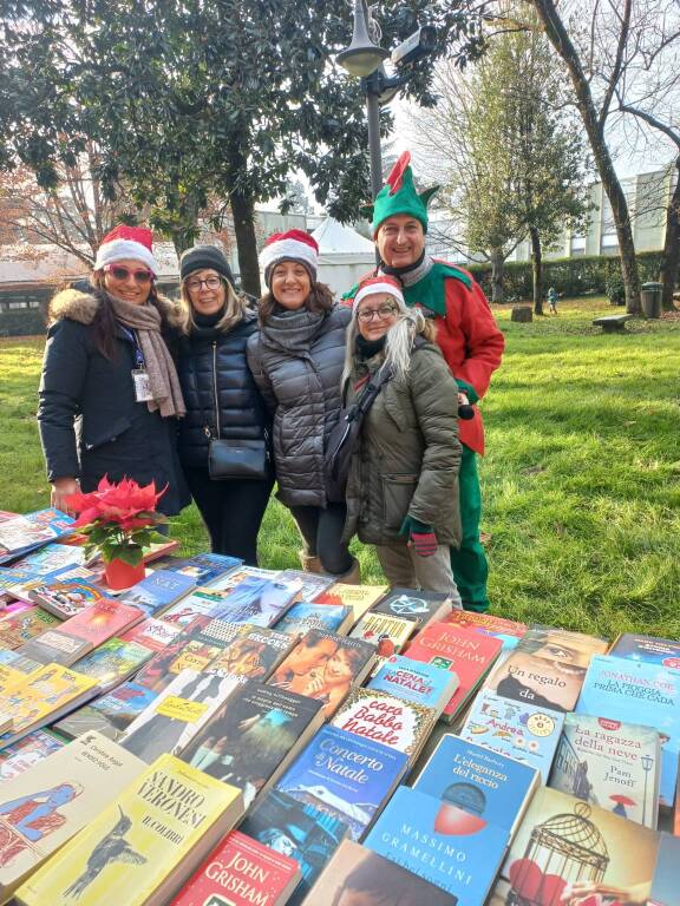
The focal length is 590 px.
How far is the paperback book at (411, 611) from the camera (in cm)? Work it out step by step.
Edges: (376, 603), (448, 614)
Actual size ≈ 21.4 cm
Size in the image = √((448 - 376)² + (614 - 603)²) = 73 px
Distance from the camera = focal length × actual size / size in the image = 590 × 21.4 / 73 = 173.0 cm
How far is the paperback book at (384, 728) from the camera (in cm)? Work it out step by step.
Edges: (347, 698), (426, 741)
Actual size ≈ 18.6 cm
Size in the image = √((426 - 347)² + (741 - 698)²) = 90 px
Distance from the camera = focal length × actual size / size in the image = 590 × 18.6 / 90 = 121.9 cm
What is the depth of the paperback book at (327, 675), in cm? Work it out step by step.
Edges: (372, 644), (325, 720)
Actual size ≈ 21.1 cm
Size in the image = √((372 - 325)² + (720 - 644)²) = 89 px
Distance from the camera = focal length × actual size / size in the image = 590 × 21.1 / 89 = 139.9 cm
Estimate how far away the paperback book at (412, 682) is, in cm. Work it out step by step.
Edges: (377, 668), (451, 699)
Actual size ≈ 18.4 cm
Size in the image = √((451 - 377)² + (699 - 668)²) = 80 px
Distance from the camera = focal length × actual size / size in the image = 590 × 18.4 / 80 = 135.7 cm
